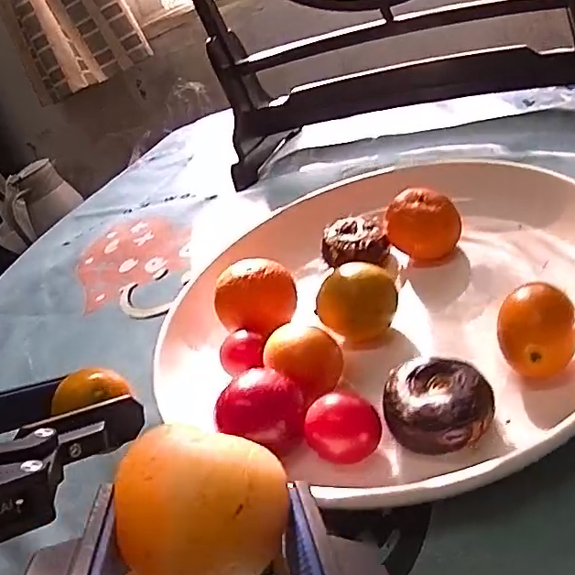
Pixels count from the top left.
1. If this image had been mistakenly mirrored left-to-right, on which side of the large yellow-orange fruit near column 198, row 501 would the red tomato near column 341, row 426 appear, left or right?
left
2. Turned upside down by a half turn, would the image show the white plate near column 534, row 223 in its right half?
no
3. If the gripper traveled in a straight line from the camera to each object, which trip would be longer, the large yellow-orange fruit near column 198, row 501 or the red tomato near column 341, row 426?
the red tomato
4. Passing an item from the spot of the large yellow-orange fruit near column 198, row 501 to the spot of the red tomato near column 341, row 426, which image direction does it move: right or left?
right
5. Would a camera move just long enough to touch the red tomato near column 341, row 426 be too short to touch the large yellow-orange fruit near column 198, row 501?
no
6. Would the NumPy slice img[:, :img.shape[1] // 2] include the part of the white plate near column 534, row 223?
no
